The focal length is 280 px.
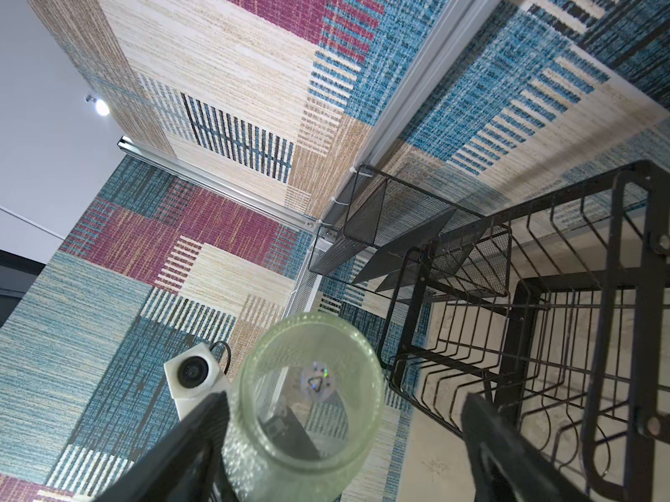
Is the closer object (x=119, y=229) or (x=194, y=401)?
(x=194, y=401)

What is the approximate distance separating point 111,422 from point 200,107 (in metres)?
0.65

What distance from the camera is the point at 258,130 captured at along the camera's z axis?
1.785 feet

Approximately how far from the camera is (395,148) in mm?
486

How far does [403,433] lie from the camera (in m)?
0.78

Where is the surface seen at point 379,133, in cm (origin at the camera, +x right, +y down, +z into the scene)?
(6.0, -14.8, 37.6)

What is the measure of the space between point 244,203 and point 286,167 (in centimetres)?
24.1

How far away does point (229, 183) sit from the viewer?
0.79 metres

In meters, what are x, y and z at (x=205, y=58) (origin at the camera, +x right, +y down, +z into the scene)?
(-0.195, -0.273, 0.430)

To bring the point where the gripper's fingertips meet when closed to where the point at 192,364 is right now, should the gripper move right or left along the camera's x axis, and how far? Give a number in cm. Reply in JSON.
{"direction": "left", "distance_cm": 11.5}

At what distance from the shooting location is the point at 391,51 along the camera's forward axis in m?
0.34

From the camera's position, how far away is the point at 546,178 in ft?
1.42

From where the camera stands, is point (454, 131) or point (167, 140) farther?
point (167, 140)

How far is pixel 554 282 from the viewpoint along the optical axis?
419mm

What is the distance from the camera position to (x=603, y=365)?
0.14m

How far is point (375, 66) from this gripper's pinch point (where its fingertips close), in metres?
0.39

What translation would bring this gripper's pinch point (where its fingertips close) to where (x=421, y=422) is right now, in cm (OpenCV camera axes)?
(20.8, 33.6, 58.2)

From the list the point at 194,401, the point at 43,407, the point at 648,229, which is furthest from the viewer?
the point at 43,407

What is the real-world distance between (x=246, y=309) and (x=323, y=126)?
0.49 metres

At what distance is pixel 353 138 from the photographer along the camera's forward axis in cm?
49.3

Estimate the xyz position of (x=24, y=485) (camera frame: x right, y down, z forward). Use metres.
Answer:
(-0.598, 0.423, 0.569)

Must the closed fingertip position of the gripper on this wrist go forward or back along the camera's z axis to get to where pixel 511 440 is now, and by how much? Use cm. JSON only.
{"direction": "back", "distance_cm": 2.5}

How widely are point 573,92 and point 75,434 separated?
3.323ft

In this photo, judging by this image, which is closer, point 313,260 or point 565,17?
point 565,17

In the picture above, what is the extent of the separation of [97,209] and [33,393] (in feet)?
1.28

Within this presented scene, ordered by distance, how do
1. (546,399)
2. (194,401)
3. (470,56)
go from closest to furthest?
(194,401) → (470,56) → (546,399)

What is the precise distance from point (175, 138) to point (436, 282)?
642 millimetres
